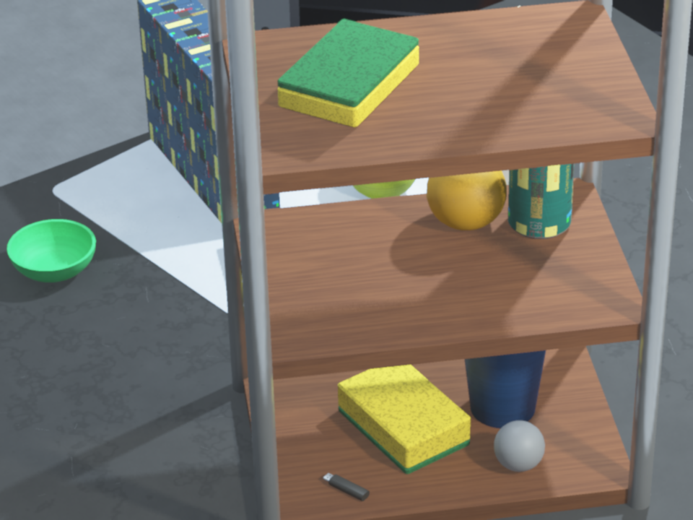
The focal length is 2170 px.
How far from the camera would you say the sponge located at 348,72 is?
1.64 m

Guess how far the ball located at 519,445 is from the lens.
1.80 m

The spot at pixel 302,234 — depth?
1.81 m

